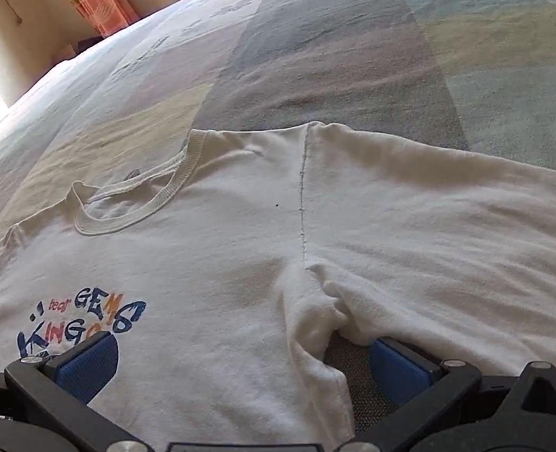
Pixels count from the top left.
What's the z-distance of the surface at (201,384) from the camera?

177 millimeters

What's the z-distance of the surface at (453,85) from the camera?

282 millimeters

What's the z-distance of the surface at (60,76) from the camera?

1194 millimeters

